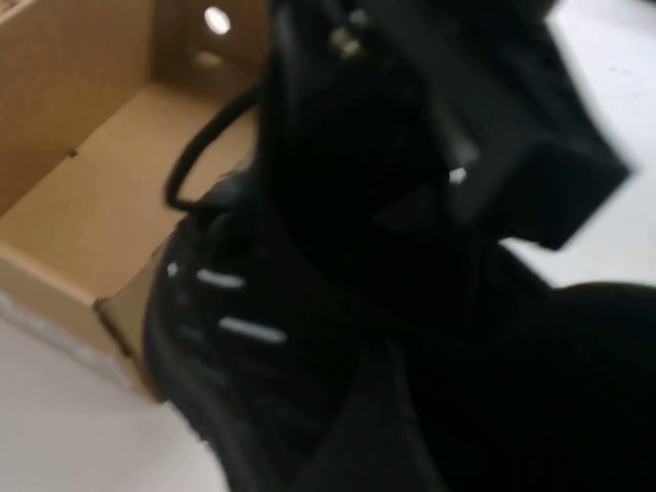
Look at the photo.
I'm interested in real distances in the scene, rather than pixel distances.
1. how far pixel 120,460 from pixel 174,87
33.5 cm
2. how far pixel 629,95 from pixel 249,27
33.7 cm
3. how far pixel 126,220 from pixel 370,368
41.2 cm
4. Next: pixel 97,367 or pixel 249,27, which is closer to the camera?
pixel 97,367
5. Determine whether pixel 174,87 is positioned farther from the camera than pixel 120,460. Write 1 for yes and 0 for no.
1
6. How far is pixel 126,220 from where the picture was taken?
47.4 cm
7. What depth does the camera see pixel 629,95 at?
55.0 cm
